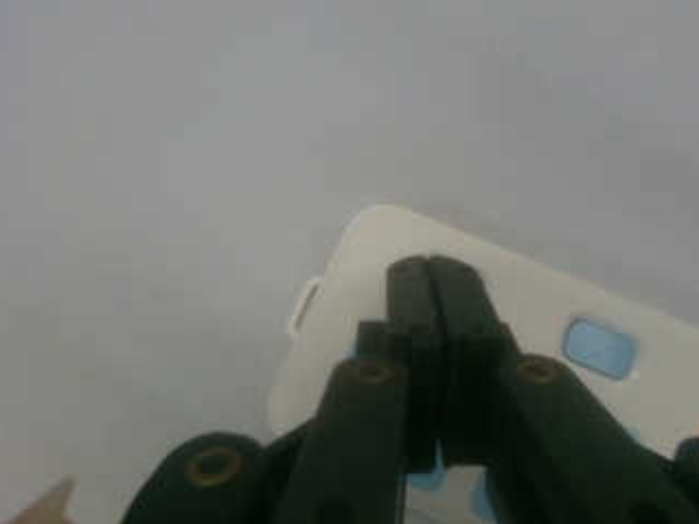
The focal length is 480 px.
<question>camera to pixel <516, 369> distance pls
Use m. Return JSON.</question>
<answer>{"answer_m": 0.070}</answer>
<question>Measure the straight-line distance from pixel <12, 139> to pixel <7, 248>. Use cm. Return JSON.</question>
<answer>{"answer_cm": 4.1}</answer>
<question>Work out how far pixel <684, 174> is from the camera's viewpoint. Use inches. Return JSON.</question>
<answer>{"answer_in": 6.1}</answer>
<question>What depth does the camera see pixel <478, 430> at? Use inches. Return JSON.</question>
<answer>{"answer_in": 3.1}</answer>
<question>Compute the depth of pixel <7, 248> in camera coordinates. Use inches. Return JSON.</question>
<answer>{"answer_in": 6.8}</answer>
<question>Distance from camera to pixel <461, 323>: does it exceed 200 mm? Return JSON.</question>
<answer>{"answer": false}</answer>
